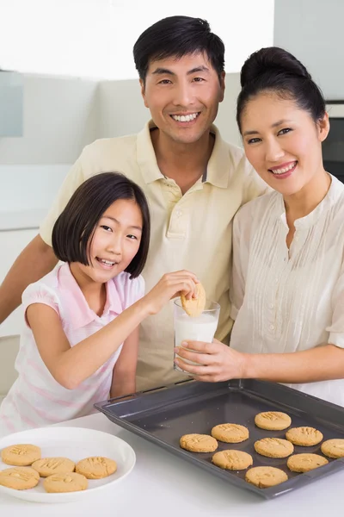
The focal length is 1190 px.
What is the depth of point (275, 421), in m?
1.874
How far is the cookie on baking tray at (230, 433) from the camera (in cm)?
182.3
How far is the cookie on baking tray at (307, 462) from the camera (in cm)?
172.5
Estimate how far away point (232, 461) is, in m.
1.725
